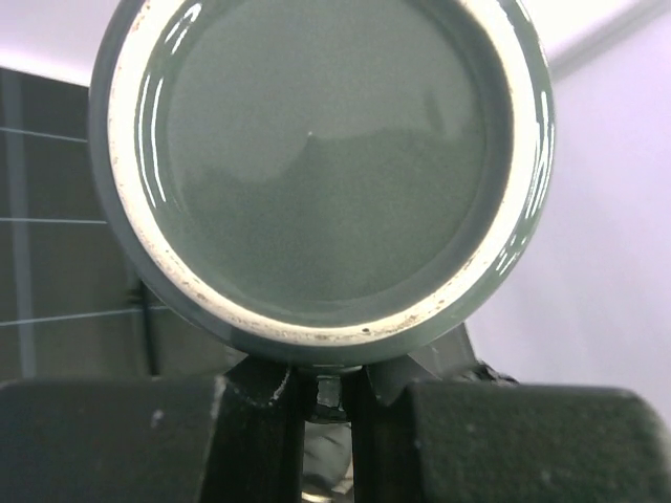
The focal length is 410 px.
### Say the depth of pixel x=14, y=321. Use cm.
It's roughly 39.0 cm from the lens.

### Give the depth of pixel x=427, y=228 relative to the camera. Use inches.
Around 3.2 in.

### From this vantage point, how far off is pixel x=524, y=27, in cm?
Roughly 7.6 cm.

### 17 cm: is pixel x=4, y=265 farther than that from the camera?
Yes

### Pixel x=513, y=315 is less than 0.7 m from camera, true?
No

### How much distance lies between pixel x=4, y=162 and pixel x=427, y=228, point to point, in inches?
The distance is about 20.5 in.

